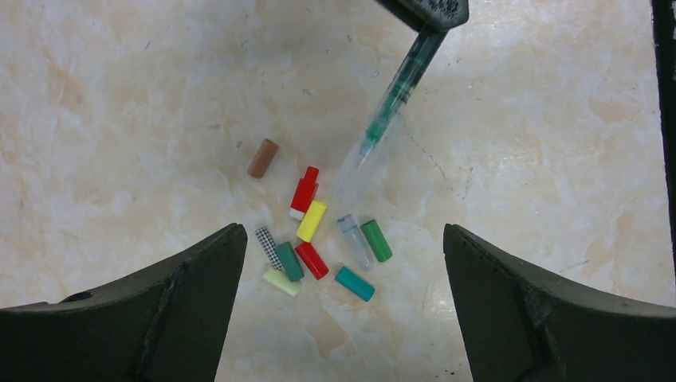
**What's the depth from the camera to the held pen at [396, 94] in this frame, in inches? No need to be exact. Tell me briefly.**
That's 5 inches.

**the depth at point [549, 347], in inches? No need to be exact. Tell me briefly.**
3 inches from the camera.

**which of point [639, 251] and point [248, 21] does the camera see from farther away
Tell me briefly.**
I think point [248, 21].

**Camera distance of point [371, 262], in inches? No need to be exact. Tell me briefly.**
It's 10 inches away.

